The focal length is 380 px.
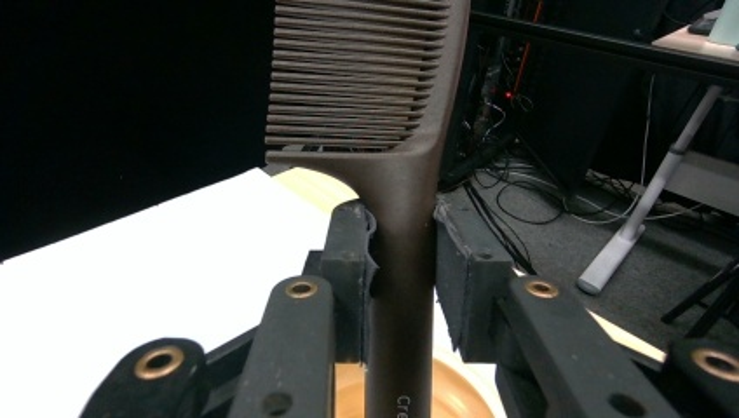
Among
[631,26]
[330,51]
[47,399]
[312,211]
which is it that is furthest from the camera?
[631,26]

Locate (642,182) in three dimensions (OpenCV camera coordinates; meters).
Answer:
(1.029, -0.099, 1.415)

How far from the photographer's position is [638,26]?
1.17m

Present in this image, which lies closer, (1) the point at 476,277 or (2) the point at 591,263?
(1) the point at 476,277

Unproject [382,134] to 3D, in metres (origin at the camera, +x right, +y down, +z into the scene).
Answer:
(0.003, -0.016, 0.083)

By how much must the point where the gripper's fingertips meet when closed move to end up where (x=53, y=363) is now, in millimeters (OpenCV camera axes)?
(-215, 95, 134)

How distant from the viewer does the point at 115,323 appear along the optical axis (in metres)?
0.27

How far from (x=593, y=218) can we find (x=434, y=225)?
1.65 metres

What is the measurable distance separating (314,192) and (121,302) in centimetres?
20.9

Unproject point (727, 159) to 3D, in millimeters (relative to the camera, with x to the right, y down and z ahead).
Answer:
(1102, -151, 1157)

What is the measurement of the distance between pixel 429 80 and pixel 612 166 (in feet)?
5.85

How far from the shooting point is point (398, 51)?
3.22 inches

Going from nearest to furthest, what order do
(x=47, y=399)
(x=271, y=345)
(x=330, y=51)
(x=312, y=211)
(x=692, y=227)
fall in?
(x=271, y=345)
(x=330, y=51)
(x=47, y=399)
(x=312, y=211)
(x=692, y=227)

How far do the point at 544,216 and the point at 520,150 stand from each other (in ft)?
1.53

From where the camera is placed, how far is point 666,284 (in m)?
1.22

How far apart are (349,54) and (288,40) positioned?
0.01 metres

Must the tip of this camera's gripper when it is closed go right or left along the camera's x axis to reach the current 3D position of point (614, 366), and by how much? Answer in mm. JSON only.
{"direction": "right", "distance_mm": 25}

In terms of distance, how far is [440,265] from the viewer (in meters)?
0.09

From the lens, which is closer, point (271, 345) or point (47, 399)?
point (271, 345)

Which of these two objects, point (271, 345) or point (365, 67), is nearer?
point (271, 345)

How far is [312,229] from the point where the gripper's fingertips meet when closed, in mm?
270

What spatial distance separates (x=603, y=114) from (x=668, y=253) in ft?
1.85

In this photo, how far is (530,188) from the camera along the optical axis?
165.2 cm

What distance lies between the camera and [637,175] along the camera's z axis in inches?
57.71

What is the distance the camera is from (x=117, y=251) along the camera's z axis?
33.2cm

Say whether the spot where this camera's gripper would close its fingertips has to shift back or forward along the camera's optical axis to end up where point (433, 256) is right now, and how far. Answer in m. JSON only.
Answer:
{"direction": "back", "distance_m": 0.022}

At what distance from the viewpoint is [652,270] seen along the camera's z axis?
127.1 centimetres
